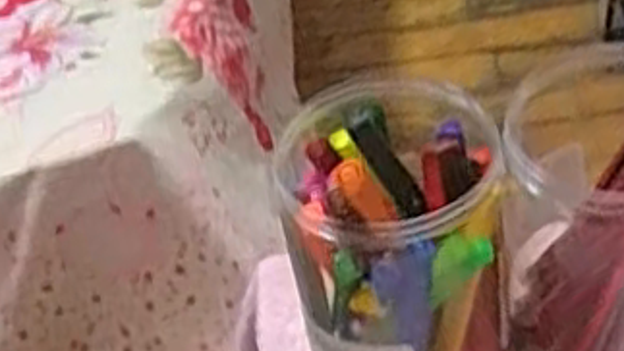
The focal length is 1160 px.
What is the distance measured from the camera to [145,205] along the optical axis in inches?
32.16

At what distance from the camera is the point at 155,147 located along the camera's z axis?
81.3 cm

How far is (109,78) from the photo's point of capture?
0.89 meters

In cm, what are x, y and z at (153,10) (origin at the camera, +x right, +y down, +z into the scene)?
(-13.2, -13.7, 96.8)

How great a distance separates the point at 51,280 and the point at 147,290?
0.233ft

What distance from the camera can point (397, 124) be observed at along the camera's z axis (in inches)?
21.36

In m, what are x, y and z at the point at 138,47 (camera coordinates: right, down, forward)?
(-0.138, -0.102, 0.920)

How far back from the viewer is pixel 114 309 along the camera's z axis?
0.87 metres

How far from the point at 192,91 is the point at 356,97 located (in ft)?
1.14

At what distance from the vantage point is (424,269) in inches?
19.77

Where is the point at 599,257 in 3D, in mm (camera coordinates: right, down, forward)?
(127, 36, 512)

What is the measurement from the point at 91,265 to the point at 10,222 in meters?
0.07

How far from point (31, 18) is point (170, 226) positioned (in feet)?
0.84

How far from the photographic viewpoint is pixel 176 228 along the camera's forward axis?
0.83 metres

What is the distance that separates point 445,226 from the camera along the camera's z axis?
19.15 inches

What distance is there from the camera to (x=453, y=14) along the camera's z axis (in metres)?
1.79
